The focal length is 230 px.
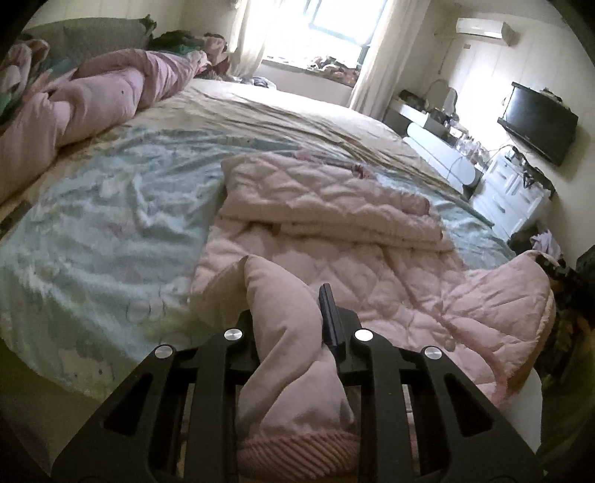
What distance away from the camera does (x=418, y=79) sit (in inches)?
88.75

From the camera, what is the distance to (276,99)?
4.051 ft

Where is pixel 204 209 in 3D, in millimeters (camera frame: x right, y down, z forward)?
(-161, -47, 373)

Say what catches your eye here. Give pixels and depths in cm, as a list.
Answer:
- bed (112, 223): 29.2 cm

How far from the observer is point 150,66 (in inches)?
22.73

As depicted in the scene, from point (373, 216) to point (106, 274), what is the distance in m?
0.42

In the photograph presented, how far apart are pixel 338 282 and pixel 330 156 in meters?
0.52

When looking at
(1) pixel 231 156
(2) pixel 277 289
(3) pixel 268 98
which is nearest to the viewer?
(2) pixel 277 289

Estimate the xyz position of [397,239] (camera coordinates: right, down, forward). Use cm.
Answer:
(18.7, 0.4, 39.8)

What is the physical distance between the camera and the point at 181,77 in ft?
2.79

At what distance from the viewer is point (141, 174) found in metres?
0.41

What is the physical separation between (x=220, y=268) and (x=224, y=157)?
37.9 centimetres

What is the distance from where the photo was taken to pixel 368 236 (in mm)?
380

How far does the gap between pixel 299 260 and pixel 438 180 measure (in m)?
0.96

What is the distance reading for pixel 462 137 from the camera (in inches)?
67.85

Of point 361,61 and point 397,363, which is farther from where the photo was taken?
point 361,61

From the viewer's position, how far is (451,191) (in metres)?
0.87

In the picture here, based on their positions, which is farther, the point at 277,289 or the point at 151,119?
the point at 151,119
